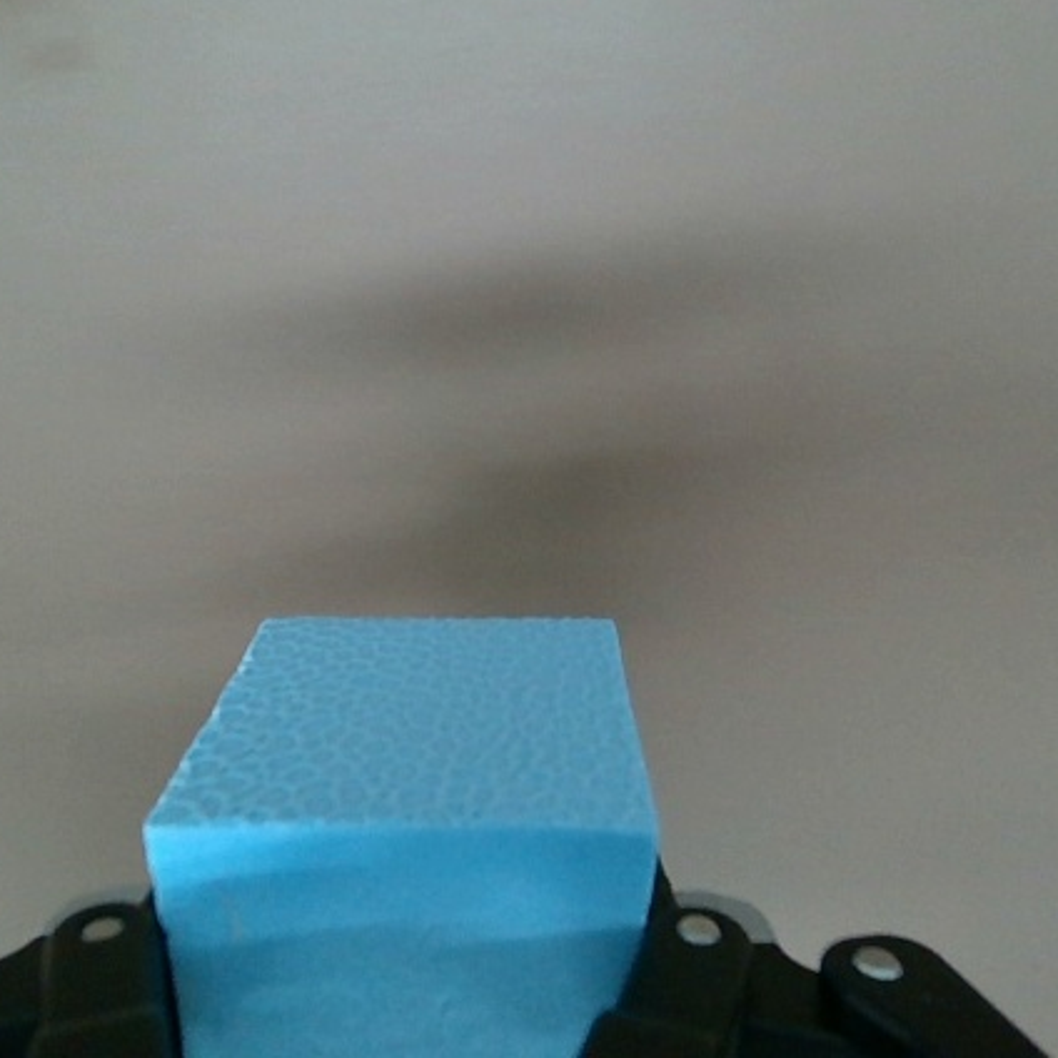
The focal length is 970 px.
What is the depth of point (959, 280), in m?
0.296
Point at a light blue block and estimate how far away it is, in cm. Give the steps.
Location: (400, 839)
Opposite edges: (145, 838), (655, 838)
Span in the image = 655 - 145 = 510 px
Physical span ~ 6.1 cm
Depth = focal length * physical span / span in the image = 970 * 6.1 / 510 = 11.6 cm
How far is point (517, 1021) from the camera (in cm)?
12.3
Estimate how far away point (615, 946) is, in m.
0.119
